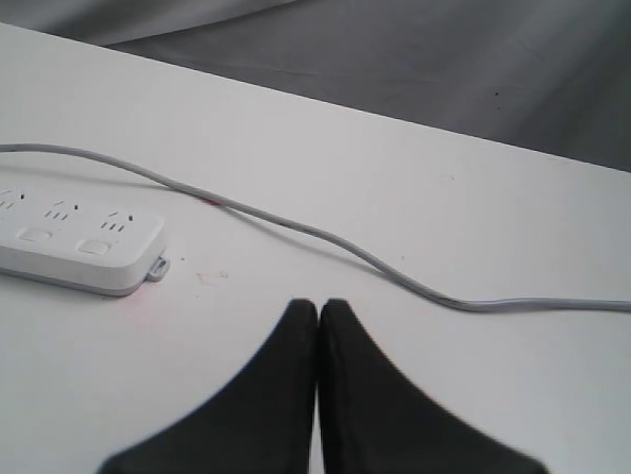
Operator: The power strip @ x=69, y=251 from the table @ x=525, y=388, distance?
Robot: Around 30.6 cm.
Operator: What's the camera's distance to pixel x=453, y=406?
Robot: About 32.4 cm.
Operator: Tell me if the power strip @ x=69, y=251 is nearer to the camera than 20 cm. Return a boolean.
Robot: False
Operator: Which has more distance from the camera: pixel x=136, y=7 or pixel x=609, y=456?
Robot: The more distant is pixel x=136, y=7.
Operator: Quick one: pixel x=394, y=390 or pixel x=185, y=273, which is farther out from the camera?
Robot: Looks like pixel x=185, y=273.
